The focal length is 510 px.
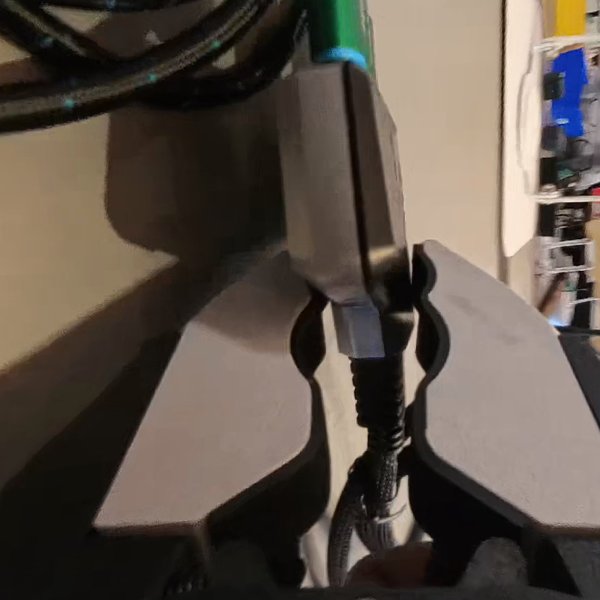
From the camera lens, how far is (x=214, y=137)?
4.93 inches

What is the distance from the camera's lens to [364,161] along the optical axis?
0.284 ft

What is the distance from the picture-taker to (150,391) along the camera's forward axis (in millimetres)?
87

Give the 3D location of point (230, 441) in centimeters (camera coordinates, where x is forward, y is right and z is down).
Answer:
(7.7, -0.9, 2.0)

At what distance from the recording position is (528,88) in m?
0.416

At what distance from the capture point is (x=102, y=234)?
0.103 metres

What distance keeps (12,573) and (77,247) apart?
0.054 metres

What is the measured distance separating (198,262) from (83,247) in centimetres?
2.9

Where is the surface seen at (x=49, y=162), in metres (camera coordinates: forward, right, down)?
(0.094, -0.042, -0.024)

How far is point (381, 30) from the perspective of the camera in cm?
19.3

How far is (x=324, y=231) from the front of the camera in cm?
8.8

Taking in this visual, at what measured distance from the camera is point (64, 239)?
0.098 meters

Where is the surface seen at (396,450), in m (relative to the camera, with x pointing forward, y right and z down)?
(0.140, 0.028, 0.041)

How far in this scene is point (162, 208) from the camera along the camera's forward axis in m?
0.114
